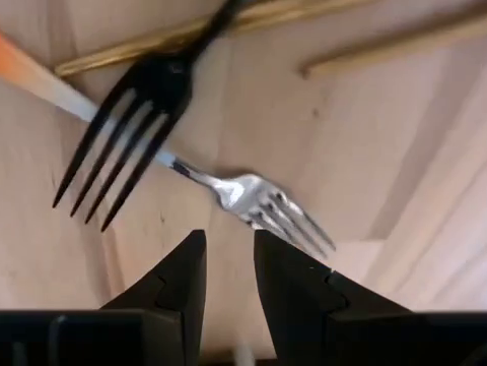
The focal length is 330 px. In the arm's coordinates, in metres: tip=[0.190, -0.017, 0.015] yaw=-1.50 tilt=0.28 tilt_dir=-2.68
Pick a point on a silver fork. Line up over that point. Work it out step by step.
Silver fork: pixel (272, 207)
Going straight down, the gripper lands at: (223, 193)
Error right in the picture ≈ 0.022 m
Error up in the picture ≈ -0.011 m
Picture right, in the arm's axes = (cos(yaw), sin(yaw)) = (cos(-1.50), sin(-1.50)) = (0.071, -0.997)
Picture up, in the arm's axes = (-sin(yaw), cos(yaw)) = (0.997, 0.071)
Move = error right × picture right + error up × picture up = 0.022 × (0.071, -0.997) + (-0.011) × (0.997, 0.071) = (-0.009, -0.023) m
Goal = tip + move = (0.190, -0.017) + (-0.009, -0.023) = (0.181, -0.040) m
Length of the move = √((-0.009)² + (-0.023)²) = 0.025 m
Lined up to begin with (within 0.02 m)? 0.025 ≥ 0.02, so no
